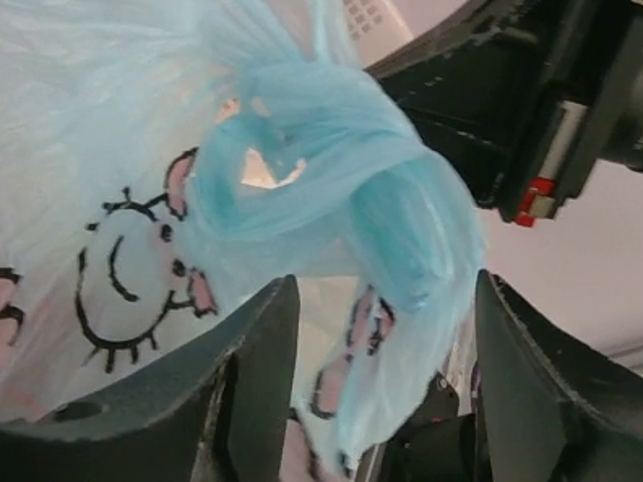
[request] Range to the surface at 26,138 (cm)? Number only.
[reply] 17.6
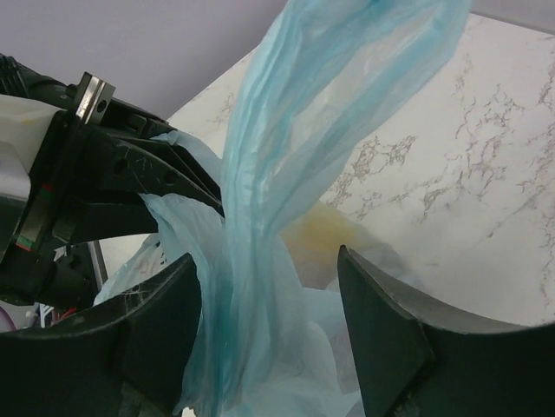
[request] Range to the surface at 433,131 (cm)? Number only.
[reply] 43.5
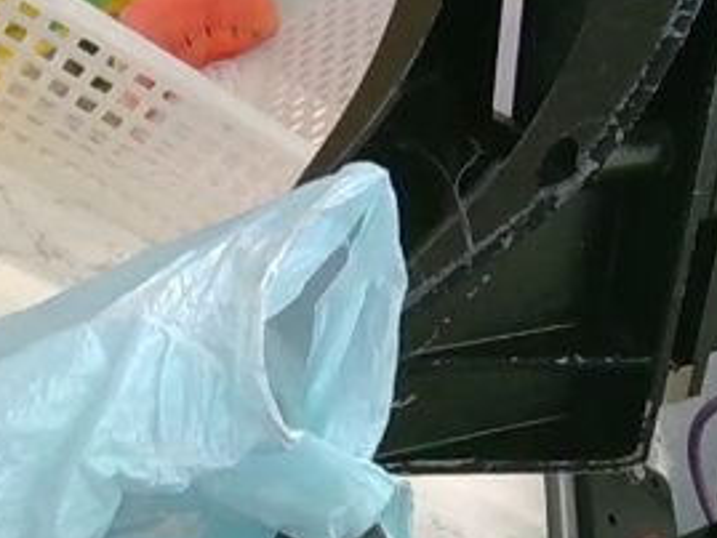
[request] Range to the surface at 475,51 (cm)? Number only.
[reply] 23.0
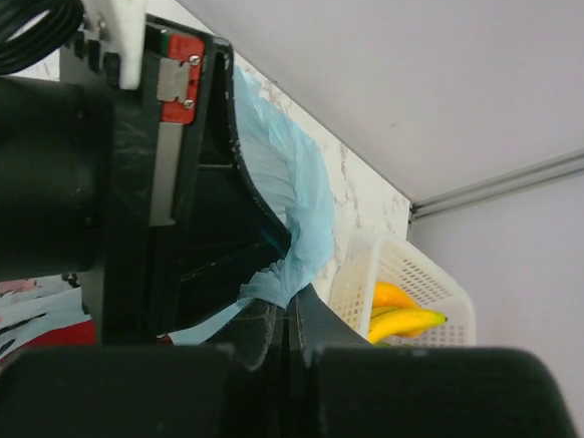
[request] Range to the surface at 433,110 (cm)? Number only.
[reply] 60.7
